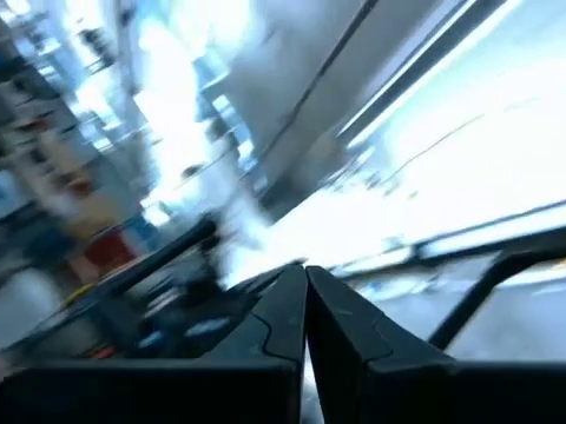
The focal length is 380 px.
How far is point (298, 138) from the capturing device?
287.8cm

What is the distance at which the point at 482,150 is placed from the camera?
1877mm

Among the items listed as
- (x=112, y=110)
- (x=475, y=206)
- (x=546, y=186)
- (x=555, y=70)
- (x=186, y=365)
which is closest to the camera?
(x=186, y=365)

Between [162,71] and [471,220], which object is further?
[162,71]

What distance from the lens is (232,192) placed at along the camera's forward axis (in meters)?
3.56

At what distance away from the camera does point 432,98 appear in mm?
1948

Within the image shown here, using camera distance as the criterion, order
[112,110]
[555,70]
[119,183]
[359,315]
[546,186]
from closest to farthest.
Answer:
1. [359,315]
2. [555,70]
3. [546,186]
4. [119,183]
5. [112,110]

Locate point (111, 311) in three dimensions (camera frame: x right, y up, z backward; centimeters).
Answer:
(-45.6, -26.4, -99.2)

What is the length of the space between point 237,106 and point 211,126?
399 mm

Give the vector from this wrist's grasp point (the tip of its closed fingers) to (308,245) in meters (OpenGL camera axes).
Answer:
(0.215, -0.280, -3.312)

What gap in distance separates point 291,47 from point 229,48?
0.63m

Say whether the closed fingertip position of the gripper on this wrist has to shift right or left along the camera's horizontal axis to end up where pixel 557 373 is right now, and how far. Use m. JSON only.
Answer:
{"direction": "right", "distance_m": 0.018}

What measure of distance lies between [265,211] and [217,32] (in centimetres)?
155.0

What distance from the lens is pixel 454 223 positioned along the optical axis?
7.185 feet

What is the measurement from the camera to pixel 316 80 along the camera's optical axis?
247.0cm

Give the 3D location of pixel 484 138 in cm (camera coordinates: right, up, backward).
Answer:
(95.7, 35.1, -184.5)

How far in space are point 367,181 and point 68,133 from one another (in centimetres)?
258.5

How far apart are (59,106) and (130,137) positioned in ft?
2.22

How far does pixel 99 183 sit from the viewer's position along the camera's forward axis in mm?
3226

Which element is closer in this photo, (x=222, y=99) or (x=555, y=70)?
(x=555, y=70)

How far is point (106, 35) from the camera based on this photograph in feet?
11.74

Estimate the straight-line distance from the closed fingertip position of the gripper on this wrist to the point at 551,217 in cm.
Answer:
189.6

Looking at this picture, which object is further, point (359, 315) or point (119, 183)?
point (119, 183)

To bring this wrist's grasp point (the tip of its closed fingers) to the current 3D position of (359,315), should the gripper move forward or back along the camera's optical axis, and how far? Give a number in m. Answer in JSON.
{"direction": "back", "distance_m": 0.036}

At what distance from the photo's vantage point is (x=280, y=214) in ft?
11.72

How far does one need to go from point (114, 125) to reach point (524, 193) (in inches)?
137.88

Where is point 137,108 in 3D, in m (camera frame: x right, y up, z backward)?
(-1.461, 1.032, -3.773)
